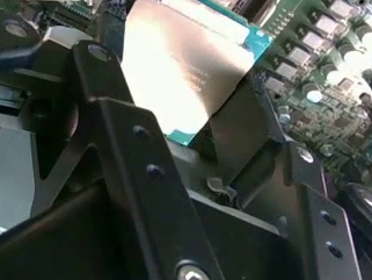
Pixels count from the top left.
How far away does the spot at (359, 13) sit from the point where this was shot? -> 0.23 m
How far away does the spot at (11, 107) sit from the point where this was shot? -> 0.10 m
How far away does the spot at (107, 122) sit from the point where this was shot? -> 0.09 m
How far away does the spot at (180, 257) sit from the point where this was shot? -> 0.07 m
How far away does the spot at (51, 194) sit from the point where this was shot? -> 0.10 m
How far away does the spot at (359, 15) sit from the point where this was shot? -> 0.23 m
